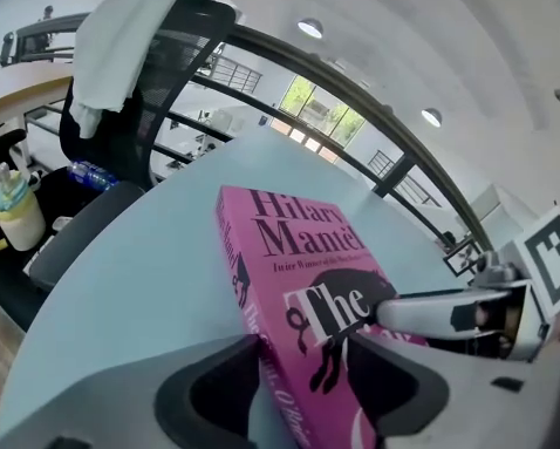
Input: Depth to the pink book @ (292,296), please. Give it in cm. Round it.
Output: 11
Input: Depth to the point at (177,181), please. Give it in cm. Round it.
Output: 19
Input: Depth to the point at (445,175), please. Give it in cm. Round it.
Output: 59
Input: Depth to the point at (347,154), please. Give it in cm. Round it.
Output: 67
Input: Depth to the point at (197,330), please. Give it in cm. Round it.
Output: 10
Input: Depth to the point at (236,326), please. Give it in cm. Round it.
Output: 11
